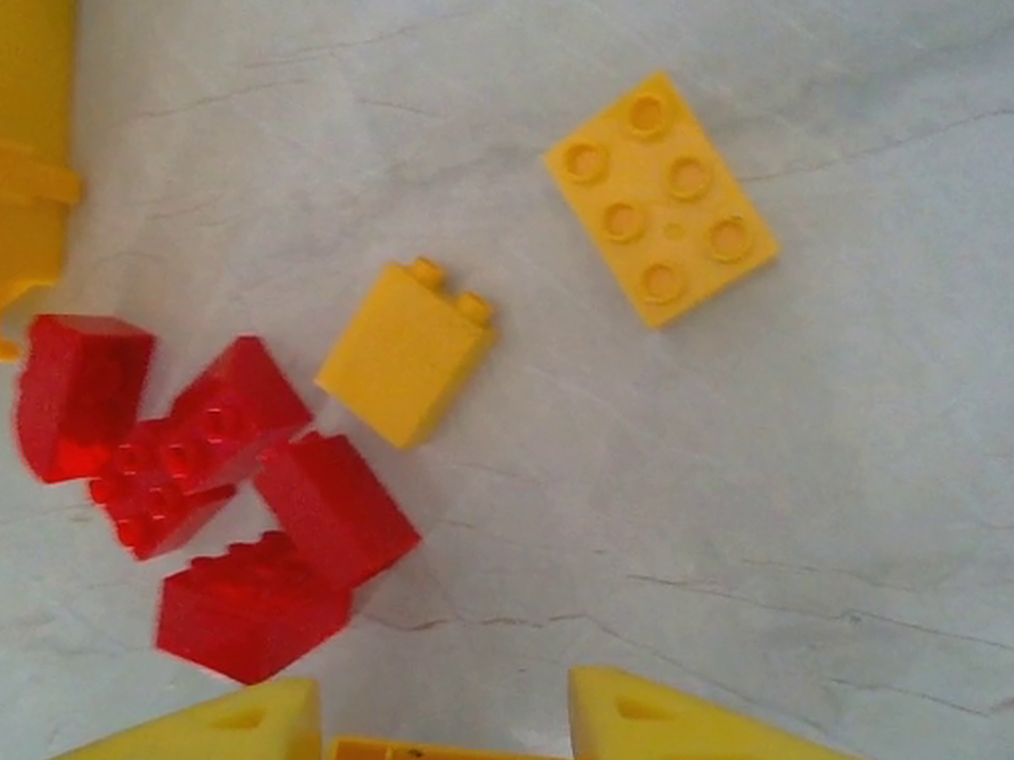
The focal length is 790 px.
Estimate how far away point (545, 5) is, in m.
0.20
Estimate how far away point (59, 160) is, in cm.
25.3
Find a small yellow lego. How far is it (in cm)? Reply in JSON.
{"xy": [678, 230], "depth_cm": 17.1}
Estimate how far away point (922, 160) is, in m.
0.17
